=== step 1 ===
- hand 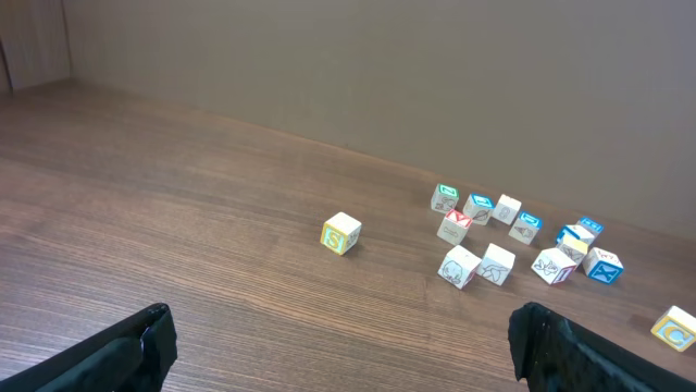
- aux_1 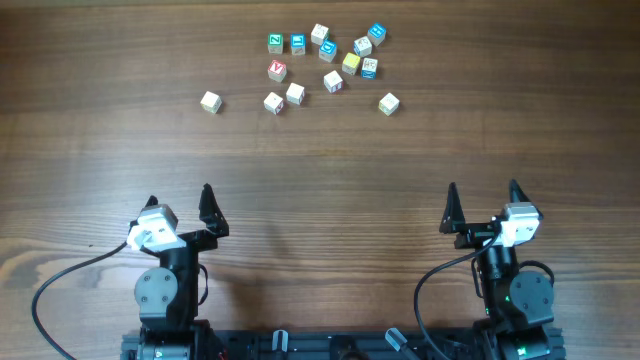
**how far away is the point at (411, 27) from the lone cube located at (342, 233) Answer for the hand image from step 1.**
around 13.4 in

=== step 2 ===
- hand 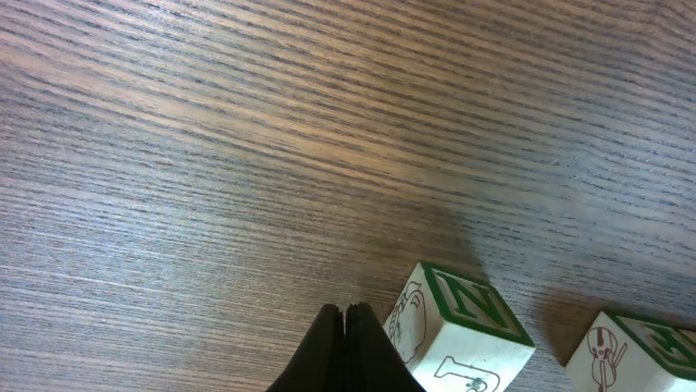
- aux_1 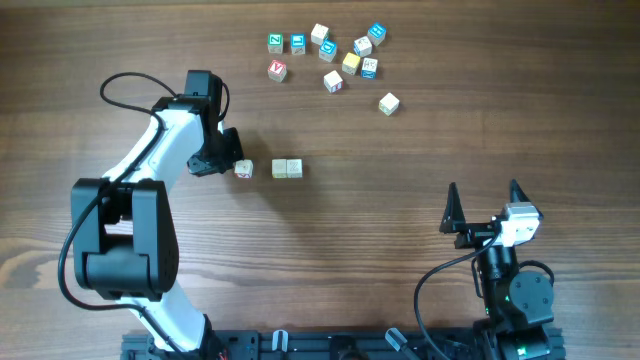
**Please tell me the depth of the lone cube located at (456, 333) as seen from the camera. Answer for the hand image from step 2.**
around 3.6 in

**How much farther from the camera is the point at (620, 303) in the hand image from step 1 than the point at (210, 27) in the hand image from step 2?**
13.0 in

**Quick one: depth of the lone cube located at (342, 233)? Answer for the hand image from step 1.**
around 14.5 in

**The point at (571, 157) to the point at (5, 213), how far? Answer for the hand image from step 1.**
around 29.2 in

